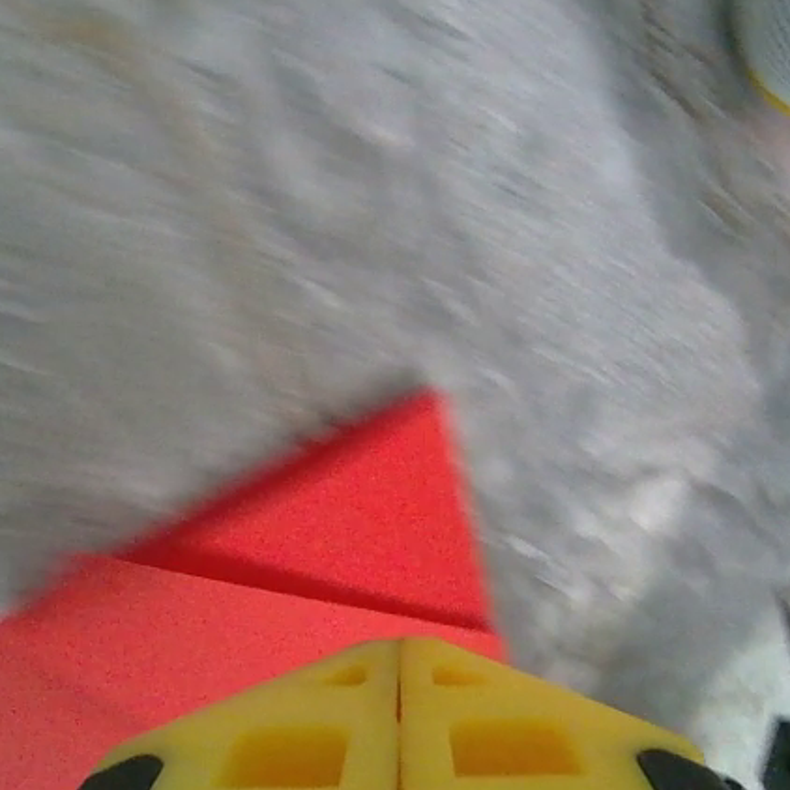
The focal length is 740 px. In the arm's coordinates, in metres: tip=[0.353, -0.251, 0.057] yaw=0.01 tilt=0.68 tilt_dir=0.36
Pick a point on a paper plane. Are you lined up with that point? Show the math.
Paper plane: pixel (319, 551)
Spot straight below the gripper: (247, 563)
Error right in the image ~ 0.014 m
Error up in the image ~ -0.002 m
Image right, in the arm's axes = (cos(yaw), sin(yaw)) = (cos(0.01), sin(0.01)) = (1.000, 0.010)
Image up, in the arm's axes = (-sin(yaw), cos(yaw)) = (-0.010, 1.000)
Move = error right * image right + error up * image up = 0.014 * (1.000, 0.010) + (-0.002) * (-0.010, 1.000) = (0.014, -0.002) m
New position = tip + move = (0.353, -0.251) + (0.014, -0.002) = (0.367, -0.253) m
Length of the move = sqrt(0.014**2 + (-0.002)**2) = 0.014 m
Lined up (within 0.02 m)? 0.014 < 0.02, so yes
